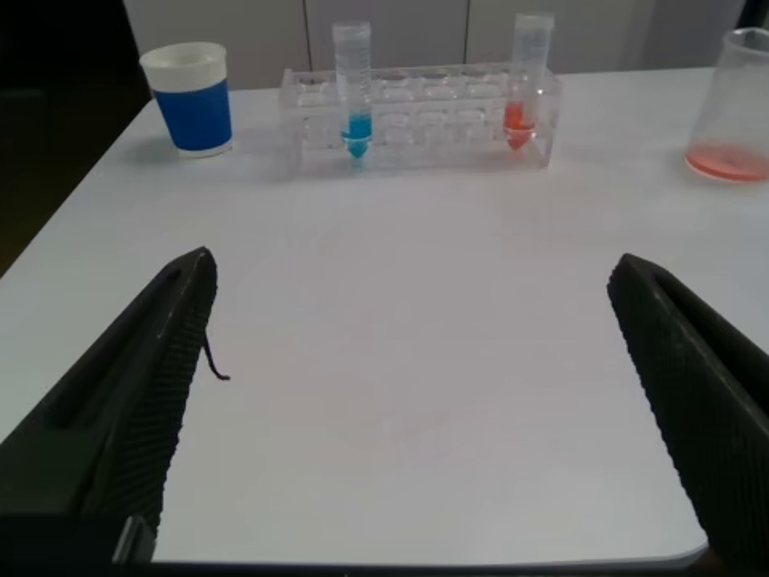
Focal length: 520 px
the blue-banded paper cup longest dimension	10.7 centimeters
the blue-banded paper cup aperture needed	6.4 centimeters
